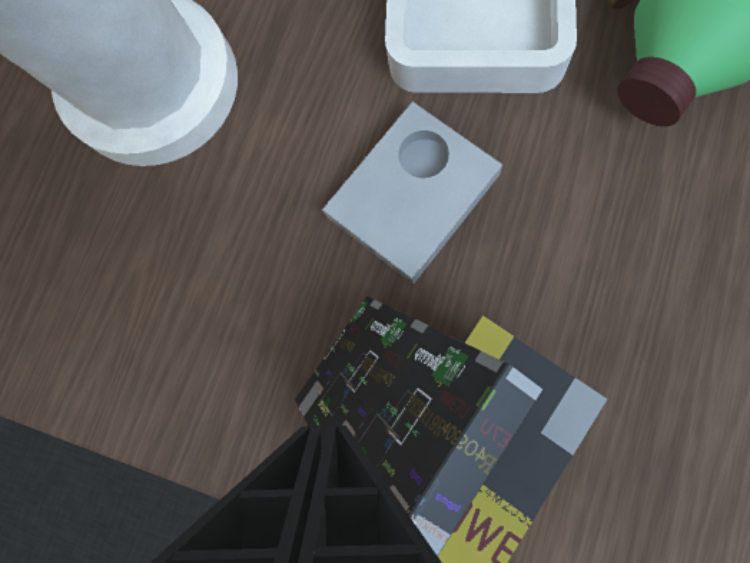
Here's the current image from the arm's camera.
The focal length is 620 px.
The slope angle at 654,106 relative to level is 90°.
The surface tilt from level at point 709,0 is 34°.
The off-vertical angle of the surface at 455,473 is 63°.
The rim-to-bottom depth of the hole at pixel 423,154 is 1.1 centimeters.
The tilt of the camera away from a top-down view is 11°.
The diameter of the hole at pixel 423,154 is 2.4 centimeters.
